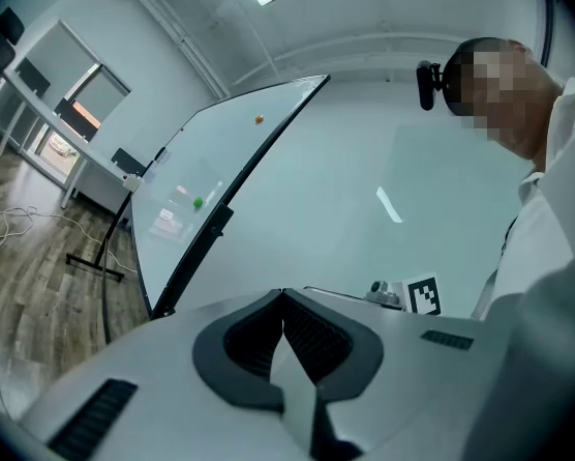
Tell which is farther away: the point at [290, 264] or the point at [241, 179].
The point at [290, 264]

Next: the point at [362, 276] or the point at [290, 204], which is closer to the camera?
The point at [362, 276]

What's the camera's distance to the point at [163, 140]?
About 1841 mm

